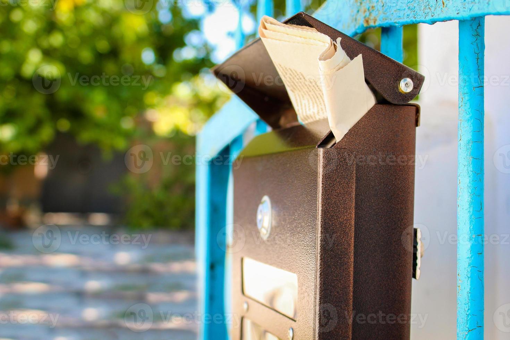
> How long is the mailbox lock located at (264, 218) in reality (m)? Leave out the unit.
0.034
